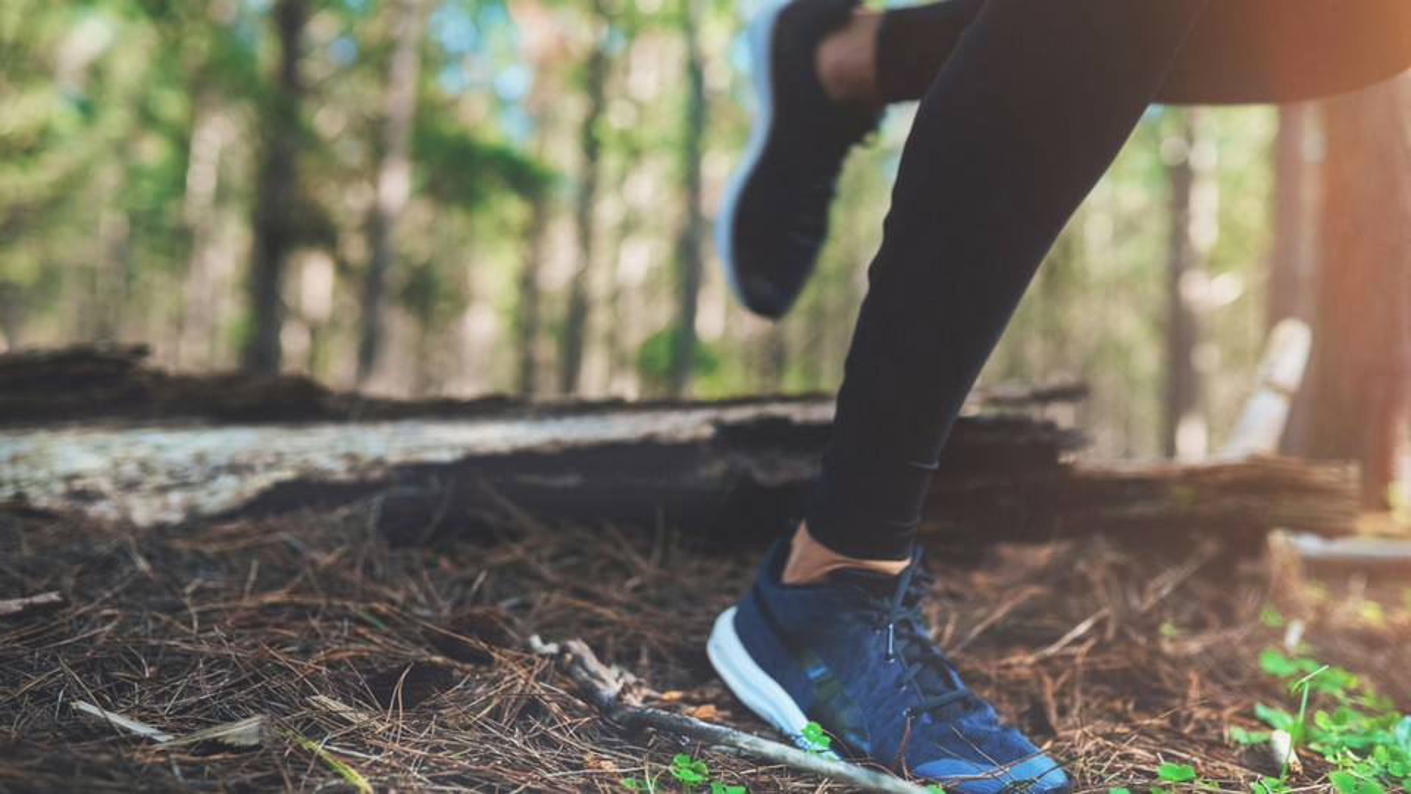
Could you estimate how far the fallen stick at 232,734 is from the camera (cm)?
56.2
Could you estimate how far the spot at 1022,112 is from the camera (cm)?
62.4
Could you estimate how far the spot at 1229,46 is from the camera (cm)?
82.9
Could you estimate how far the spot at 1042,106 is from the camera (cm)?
62.1
